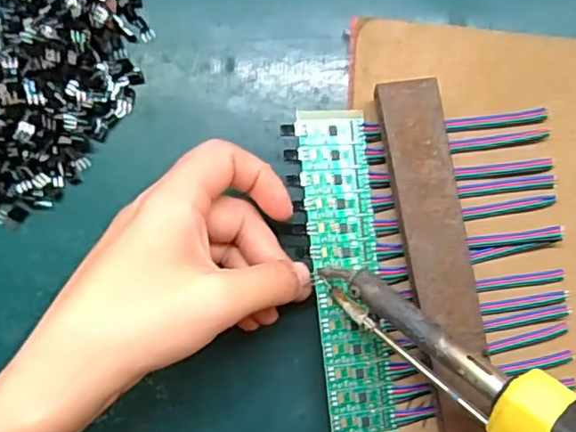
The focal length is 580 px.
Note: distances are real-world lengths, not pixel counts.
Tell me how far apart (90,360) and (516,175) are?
0.213 meters

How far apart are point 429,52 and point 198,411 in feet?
0.709

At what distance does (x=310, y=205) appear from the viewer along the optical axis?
11.57 inches

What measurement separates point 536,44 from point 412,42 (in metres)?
0.065

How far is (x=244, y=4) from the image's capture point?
33.6cm

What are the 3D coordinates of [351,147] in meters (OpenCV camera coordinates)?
(0.034, -0.033, 0.299)

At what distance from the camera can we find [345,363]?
0.280 metres

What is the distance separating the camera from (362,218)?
29.3cm

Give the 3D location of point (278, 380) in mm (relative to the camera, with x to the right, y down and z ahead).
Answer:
(-4, 86, 303)

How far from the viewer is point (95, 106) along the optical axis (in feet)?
1.074

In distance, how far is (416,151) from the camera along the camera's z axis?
0.915 feet

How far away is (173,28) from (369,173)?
0.402ft

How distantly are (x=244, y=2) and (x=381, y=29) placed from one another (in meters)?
0.074

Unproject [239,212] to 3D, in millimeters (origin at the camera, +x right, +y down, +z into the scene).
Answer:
(-19, 0, 290)

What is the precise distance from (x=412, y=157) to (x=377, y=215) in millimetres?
34

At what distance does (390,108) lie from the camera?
0.283 m

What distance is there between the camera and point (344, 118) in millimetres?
302

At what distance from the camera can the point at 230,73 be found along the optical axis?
32.8 centimetres
